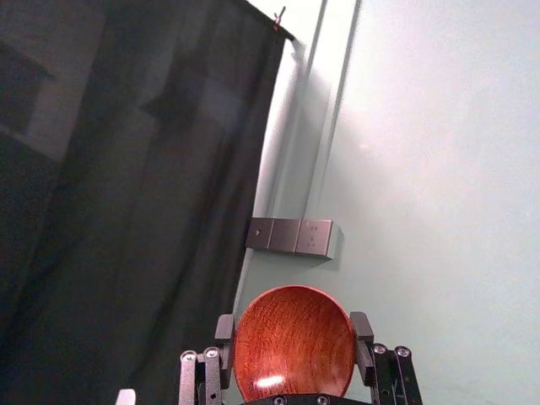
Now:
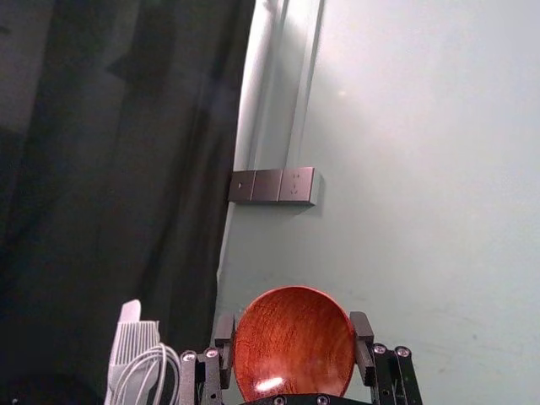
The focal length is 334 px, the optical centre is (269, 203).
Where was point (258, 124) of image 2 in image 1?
[279, 171]
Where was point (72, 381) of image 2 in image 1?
out of view
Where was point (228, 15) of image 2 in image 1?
[255, 66]
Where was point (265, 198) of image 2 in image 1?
[282, 248]
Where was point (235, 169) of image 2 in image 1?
[254, 215]
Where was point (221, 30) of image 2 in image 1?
[248, 81]
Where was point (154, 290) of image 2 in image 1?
[164, 338]
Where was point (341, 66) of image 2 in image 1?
[363, 119]
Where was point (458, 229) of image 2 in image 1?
[483, 301]
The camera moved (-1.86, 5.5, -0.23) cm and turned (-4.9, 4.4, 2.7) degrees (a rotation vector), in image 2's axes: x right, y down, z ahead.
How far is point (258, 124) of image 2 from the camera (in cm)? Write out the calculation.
Same point in image 1: (279, 171)
Lens distortion: small
Corrected for the turn = (279, 171) rotated by (4.9, -4.4, -2.7) degrees = (251, 142)
Shift in y = 142 - 124 = 18 px
Pixels from centre = 142 - 203 = -61 px
Depth = (focal length * move down - pixels from centre * move ahead) / shift = (334 * 5.5 - (-61) * (-0.23)) / 18 = (1837 - 14.03) / 18 = 1822.97 / 18 = 101.3 cm
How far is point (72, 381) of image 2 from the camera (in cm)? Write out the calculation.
Same point in image 1: out of view, so can't triangulate
Depth: about 73.8 cm
